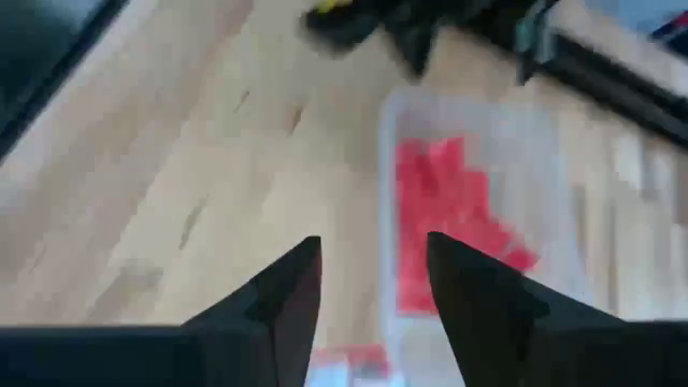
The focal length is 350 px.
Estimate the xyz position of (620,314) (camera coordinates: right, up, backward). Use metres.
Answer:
(0.292, -0.126, -0.363)

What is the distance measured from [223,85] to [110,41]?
90mm

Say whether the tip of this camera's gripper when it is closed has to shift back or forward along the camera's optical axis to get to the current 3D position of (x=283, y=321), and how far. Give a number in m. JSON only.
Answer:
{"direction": "back", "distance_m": 0.048}

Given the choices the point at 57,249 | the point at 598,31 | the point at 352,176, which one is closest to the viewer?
the point at 57,249

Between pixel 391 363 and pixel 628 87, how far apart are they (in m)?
0.461

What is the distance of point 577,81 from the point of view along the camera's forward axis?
421 mm

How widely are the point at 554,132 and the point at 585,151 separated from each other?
0.047 metres

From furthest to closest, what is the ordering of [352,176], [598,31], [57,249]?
[598,31] > [352,176] > [57,249]

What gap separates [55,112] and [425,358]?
0.339 meters

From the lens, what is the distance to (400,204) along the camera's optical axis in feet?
1.026

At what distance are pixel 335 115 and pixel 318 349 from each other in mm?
196

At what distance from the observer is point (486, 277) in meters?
0.075

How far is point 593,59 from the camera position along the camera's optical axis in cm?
42.9

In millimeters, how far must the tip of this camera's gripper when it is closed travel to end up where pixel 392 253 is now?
195

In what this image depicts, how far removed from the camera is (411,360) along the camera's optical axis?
28.0 cm

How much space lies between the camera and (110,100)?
263 millimetres

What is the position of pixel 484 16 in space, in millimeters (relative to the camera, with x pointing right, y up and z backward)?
(156, 198, -384)

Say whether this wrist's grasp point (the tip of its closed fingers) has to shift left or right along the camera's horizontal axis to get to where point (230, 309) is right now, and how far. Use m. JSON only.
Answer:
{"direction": "left", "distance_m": 0.031}

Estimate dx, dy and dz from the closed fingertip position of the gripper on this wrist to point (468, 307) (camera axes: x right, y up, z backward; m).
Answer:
(0.017, -0.007, 0.032)

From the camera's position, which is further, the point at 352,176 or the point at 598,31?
the point at 598,31

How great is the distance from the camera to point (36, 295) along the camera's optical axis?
21.5cm

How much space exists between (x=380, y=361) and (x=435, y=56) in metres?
0.300

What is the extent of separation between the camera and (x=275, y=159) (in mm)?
289

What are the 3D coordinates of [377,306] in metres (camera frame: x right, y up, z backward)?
(0.027, -0.091, -0.283)

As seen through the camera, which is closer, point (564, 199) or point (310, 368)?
point (310, 368)

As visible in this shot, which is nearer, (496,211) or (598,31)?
(496,211)

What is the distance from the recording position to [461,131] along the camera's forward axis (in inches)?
13.90
